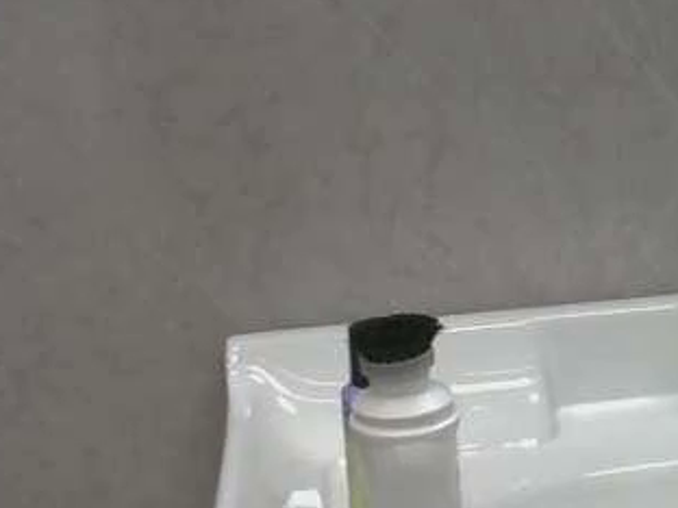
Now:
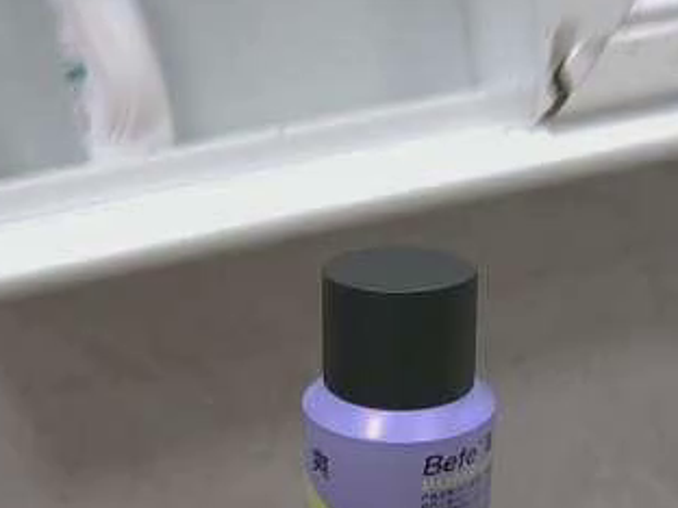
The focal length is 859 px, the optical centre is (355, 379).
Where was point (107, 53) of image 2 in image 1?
out of view
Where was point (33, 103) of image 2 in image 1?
out of view
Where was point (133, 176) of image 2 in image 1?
out of view
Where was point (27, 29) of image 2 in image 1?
out of view
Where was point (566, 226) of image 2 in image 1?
out of view
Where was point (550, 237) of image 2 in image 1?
out of view
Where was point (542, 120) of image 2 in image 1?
out of view
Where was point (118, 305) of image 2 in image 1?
out of view
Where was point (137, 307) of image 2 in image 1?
out of view
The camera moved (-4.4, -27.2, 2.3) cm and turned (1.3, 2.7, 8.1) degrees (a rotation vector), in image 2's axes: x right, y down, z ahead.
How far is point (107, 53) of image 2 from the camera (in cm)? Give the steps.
Same point in image 1: out of view, so can't triangulate
Estimated depth ~ 37.4 cm
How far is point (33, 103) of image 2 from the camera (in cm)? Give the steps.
Same point in image 1: out of view, so can't triangulate
Estimated depth ~ 41.8 cm
